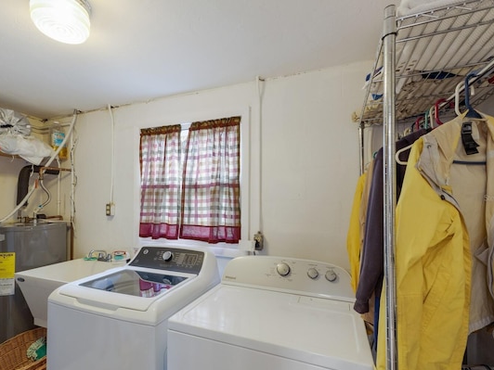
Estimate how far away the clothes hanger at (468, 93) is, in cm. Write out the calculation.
Edges: (469, 73), (474, 118)
Actual size ≈ 13.7 cm
Size in pixels = sqrt((474 - 469)^2 + (118 - 73)^2) = 45 px
Focal length ≈ 260 px
Distance from the camera = focal length * actual size / size in pixels = 260 * 13.7 / 45 = 79.2 cm
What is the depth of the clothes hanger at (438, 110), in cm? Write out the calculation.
Edges: (441, 98), (437, 125)
Actual size ≈ 10.7 cm
Size in pixels = sqrt((441 - 437)^2 + (125 - 98)^2) = 27 px
Distance from the camera = focal length * actual size / size in pixels = 260 * 10.7 / 27 = 103.0 cm
